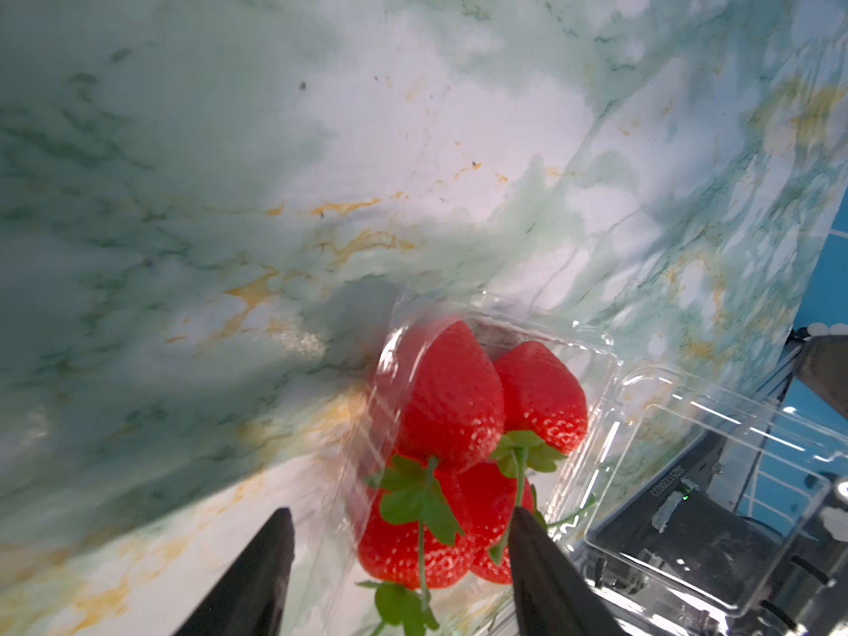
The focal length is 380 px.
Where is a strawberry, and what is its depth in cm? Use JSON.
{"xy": [453, 416], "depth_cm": 10.8}
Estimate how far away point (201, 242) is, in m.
0.082
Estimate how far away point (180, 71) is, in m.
0.071
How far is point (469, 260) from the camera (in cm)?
12.6
